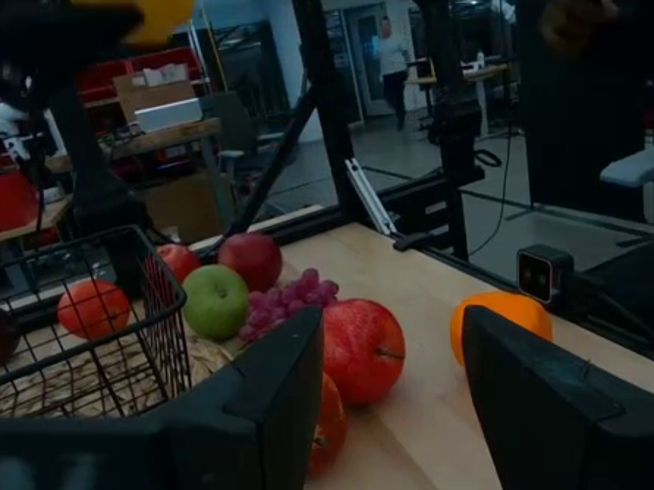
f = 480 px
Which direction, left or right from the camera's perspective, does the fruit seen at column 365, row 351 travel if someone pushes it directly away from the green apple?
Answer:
right
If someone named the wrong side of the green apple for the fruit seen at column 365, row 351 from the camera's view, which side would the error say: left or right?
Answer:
left
